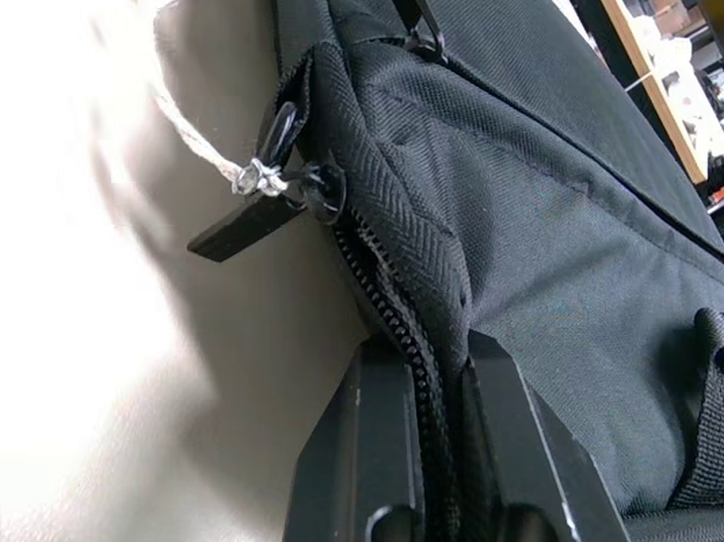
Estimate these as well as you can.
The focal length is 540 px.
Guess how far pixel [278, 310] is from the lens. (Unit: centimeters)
11.2 cm or so.
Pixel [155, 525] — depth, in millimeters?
Maybe 84 mm.
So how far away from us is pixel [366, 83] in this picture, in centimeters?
That's 10.3 cm.
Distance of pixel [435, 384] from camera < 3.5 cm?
no
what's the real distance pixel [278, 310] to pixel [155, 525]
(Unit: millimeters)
About 45 mm apart.
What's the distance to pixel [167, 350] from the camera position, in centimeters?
That's 9.6 cm.
